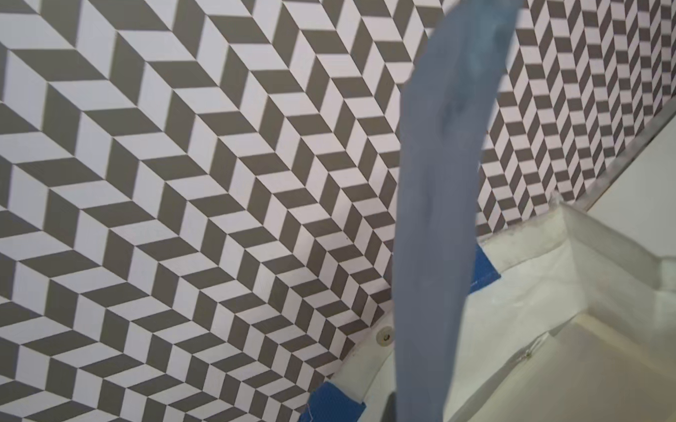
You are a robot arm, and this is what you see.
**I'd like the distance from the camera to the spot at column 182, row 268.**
Around 32.1 cm.

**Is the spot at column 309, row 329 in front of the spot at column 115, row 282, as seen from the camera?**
no

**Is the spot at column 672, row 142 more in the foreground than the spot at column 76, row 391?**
no

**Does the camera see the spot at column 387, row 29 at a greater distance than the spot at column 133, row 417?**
no

